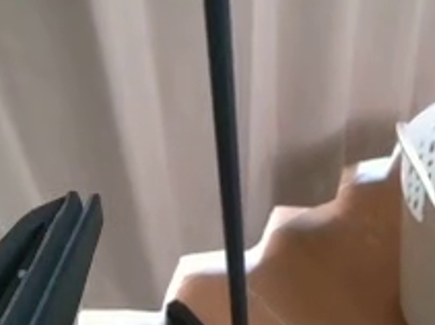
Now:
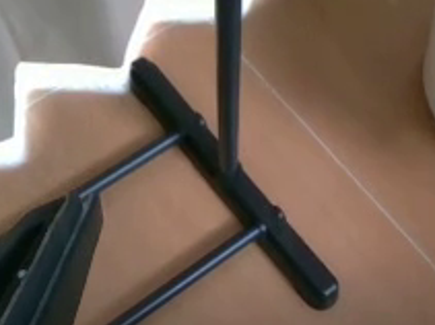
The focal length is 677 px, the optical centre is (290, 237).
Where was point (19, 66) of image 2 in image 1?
[81, 313]
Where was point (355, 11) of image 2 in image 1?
[343, 254]
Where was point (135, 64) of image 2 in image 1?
[170, 306]
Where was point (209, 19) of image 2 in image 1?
[228, 269]
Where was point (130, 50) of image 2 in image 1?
[168, 296]
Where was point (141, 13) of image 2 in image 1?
[177, 269]
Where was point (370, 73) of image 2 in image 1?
[357, 301]
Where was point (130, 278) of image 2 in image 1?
out of view
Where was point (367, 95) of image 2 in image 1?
[357, 318]
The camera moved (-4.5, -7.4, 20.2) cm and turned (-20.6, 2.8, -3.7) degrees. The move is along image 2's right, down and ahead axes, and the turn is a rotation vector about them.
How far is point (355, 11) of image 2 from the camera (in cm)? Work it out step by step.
Match in image 1: (343, 254)
Lens distortion: small
Corrected for the turn = (343, 254) rotated by (20.6, -2.8, 3.7) degrees = (319, 5)
Shift in x = 319 - 355 = -36 px
Pixels from centre = 319 - 290 = 29 px
Depth = (focal length · move right - pixels from centre · move ahead) / shift = (677 · (-4.5) - 29 · 20.2) / (-36) = (-3046.5 - 585.8) / (-36) = -3632.3 / (-36) = 100.9 cm
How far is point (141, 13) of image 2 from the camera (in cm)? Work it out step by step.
Match in image 1: (177, 269)
Lens distortion: small
Corrected for the turn = (177, 269) rotated by (20.6, -2.8, 3.7) degrees = (142, 8)
Shift in y = 8 - 13 = -5 px, too small to triangulate
Depth ≈ 93.1 cm
